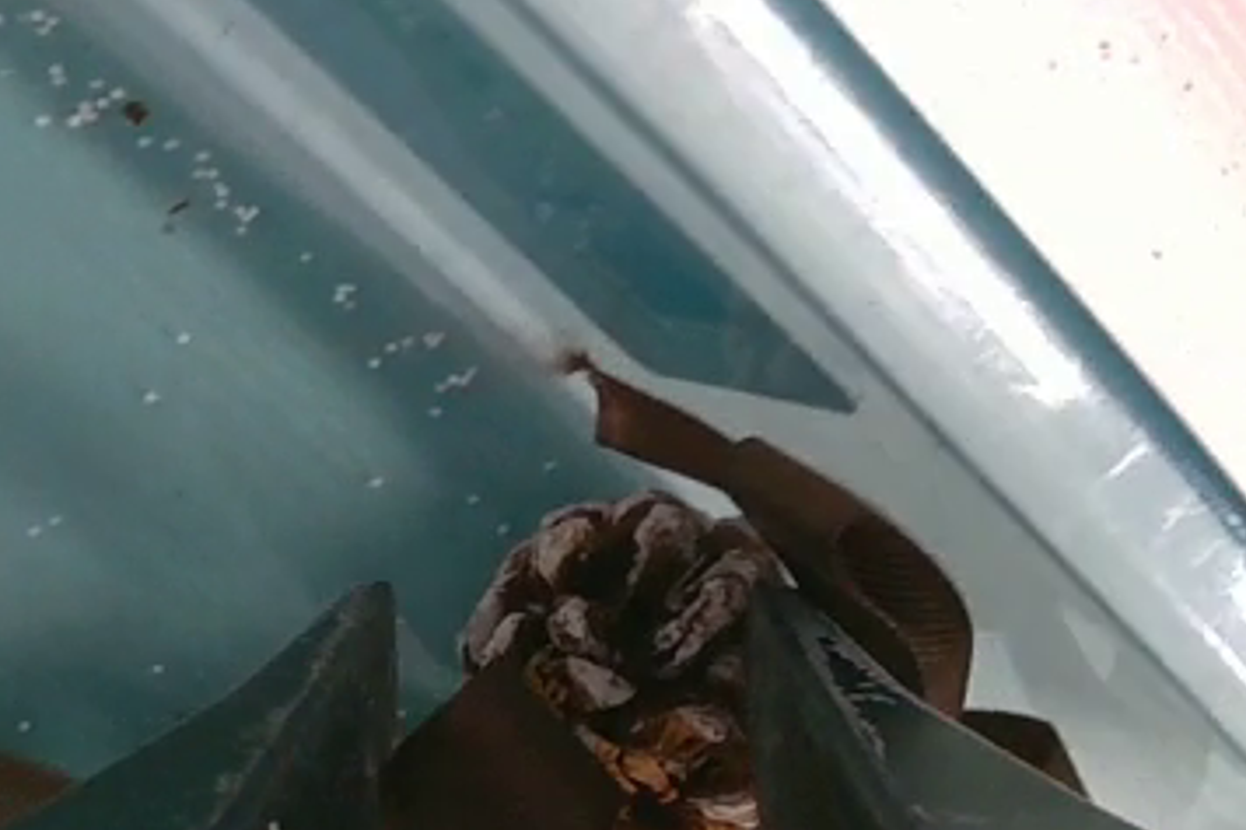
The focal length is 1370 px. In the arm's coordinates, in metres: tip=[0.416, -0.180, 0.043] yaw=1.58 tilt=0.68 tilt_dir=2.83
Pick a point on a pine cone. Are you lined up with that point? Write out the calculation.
Pine cone: pixel (624, 600)
Spot straight below the gripper: (569, 615)
Gap right in the picture ≈ 0.006 m
Gap up in the picture ≈ 0.002 m
Picture right, in the arm's axes = (cos(yaw), sin(yaw)) = (cos(1.58), sin(1.58)) = (-0.009, 1.000)
Picture up, in the arm's axes = (-sin(yaw), cos(yaw)) = (-1.000, -0.009)
Move = gap right × picture right + gap up × picture up = 0.006 × (-0.009, 1.000) + 0.002 × (-1.000, -0.009) = (-0.002, 0.006) m
Goal = tip + move = (0.416, -0.180) + (-0.002, 0.006) = (0.414, -0.174) m
Distance to move = √((-0.002)² + 0.006²) = 0.006 m
Lined up (within 0.02 m)? 0.006 < 0.02, so yes
